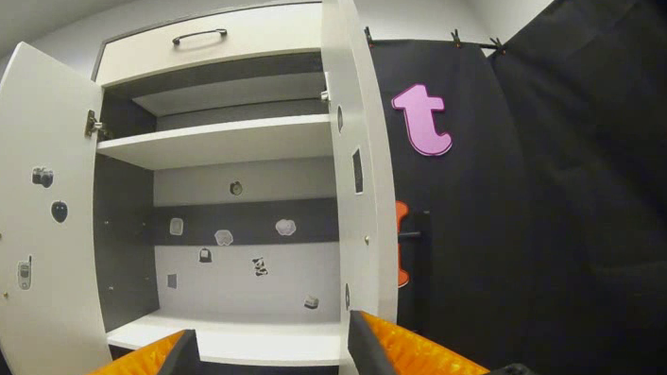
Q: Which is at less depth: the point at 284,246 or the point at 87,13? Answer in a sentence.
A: That's the point at 284,246.
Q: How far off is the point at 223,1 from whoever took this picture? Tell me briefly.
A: Estimated at 130.1 centimetres.
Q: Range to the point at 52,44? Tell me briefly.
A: 114.9 centimetres or so.
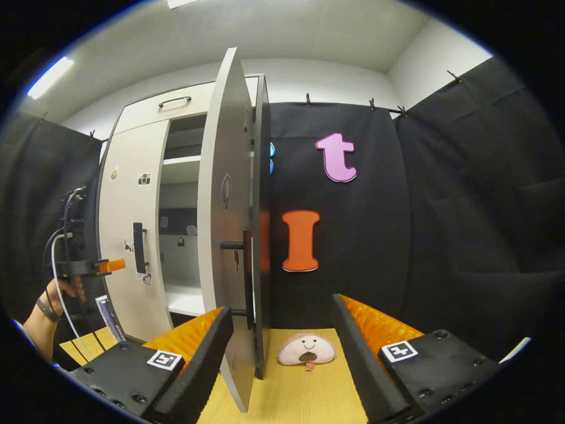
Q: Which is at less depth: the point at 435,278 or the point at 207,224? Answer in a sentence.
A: That's the point at 207,224.
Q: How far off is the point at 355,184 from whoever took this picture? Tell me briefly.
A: Estimated at 86.5 centimetres.
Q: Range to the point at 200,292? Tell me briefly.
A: 56.9 centimetres or so.
